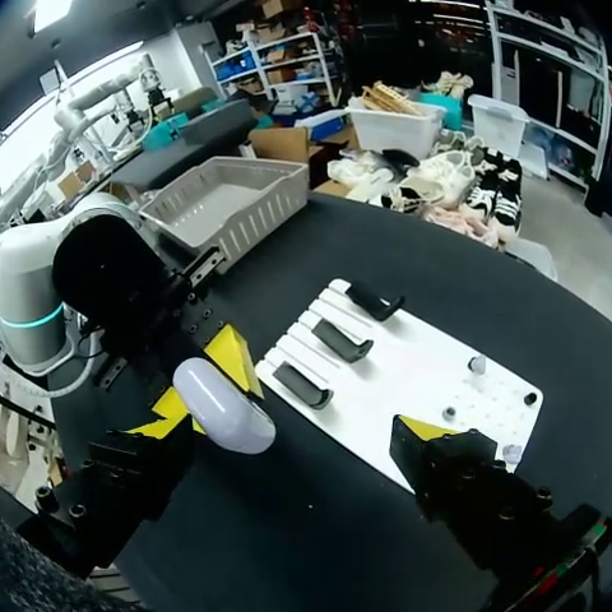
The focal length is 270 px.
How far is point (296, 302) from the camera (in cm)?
35.0
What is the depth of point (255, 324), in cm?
34.8
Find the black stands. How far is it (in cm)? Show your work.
Pixel: (338, 339)
Edge pixels: (312, 330), (365, 353)
Apparent size = √((365 - 312)² + (353 - 330)²) = 58 px
Physical size ≈ 6.0 cm
Depth = focal length × physical size / apparent size = 270 × 6.0 / 58 = 27.9 cm
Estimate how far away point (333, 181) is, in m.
0.949
